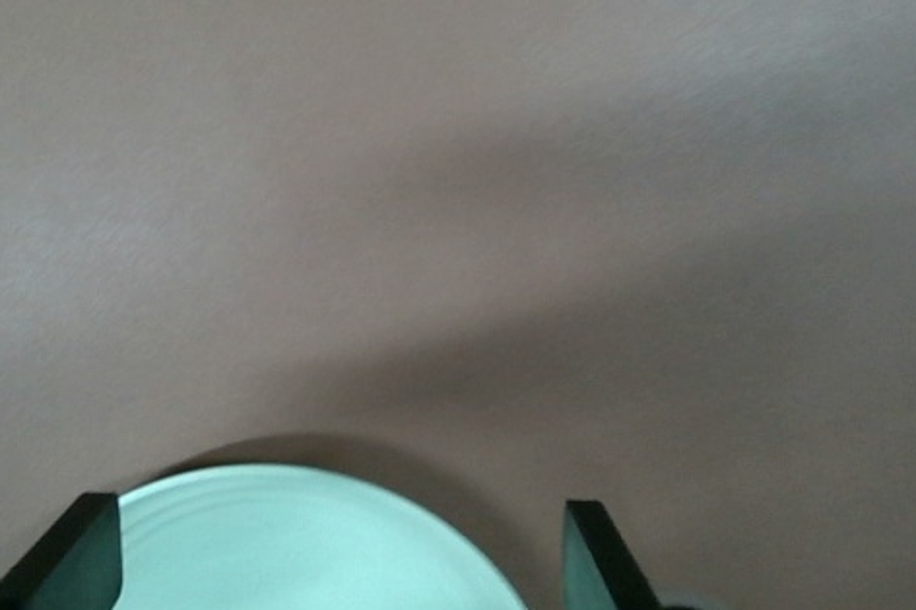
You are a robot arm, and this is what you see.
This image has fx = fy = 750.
1. How far forward is the plate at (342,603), measured from the fingertips along where the gripper points in cm? Answer in a sentence.
The gripper's remaining advance to be level with the plate is 9 cm.
2. Lining up with the plate — what's the left/right and up/down move for the gripper in cm? Answer in a sentence.
The horizontal and vertical correction to target the plate is 1 cm to the left and 7 cm down.
